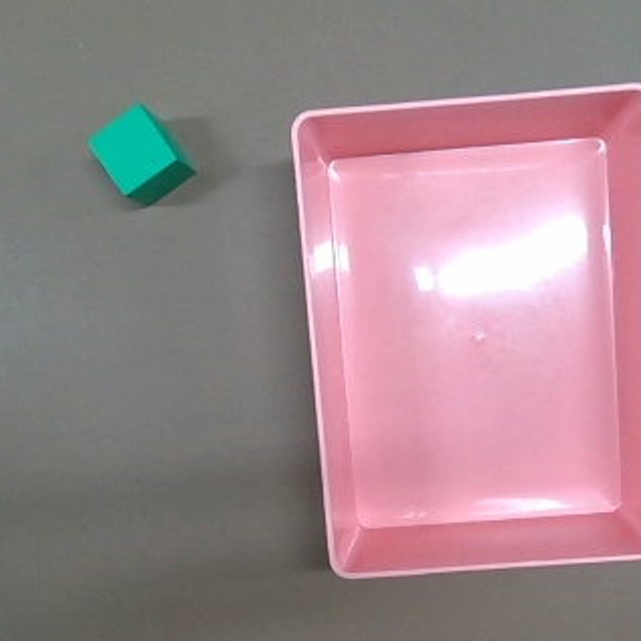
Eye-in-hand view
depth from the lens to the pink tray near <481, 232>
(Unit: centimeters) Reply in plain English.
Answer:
The z-distance from the camera to the pink tray near <481, 232> is 61 centimeters.
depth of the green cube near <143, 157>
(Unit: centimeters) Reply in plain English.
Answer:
The z-distance from the camera to the green cube near <143, 157> is 56 centimeters.
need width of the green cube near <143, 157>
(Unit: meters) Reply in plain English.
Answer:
The width of the green cube near <143, 157> is 0.05 meters.
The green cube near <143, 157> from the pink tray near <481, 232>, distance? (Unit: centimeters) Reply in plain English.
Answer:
From the green cube near <143, 157> to the pink tray near <481, 232> it is 26 centimeters.
